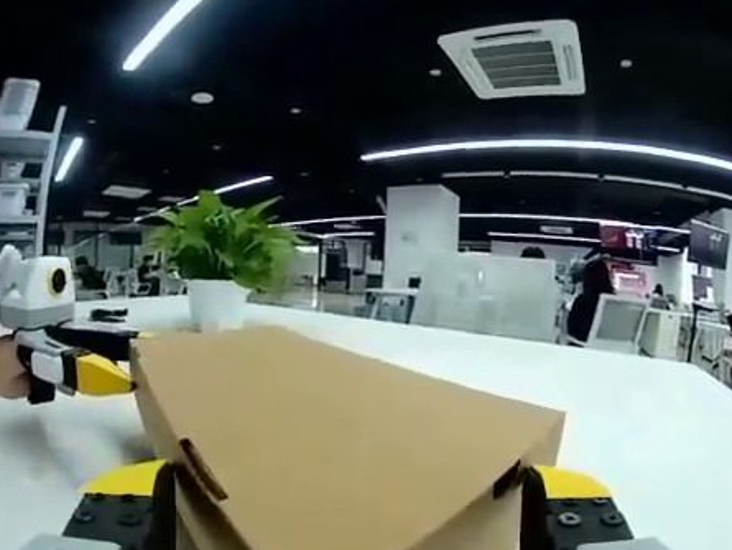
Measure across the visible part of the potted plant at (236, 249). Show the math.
Real size ≈ 24.5 cm
Opposite edges: (185, 278), (277, 226)
Size in pixels = √((277 - 185)² + (278 - 226)²) = 106 px
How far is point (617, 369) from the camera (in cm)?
54.2
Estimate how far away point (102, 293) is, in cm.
429.6
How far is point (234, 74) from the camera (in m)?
2.439
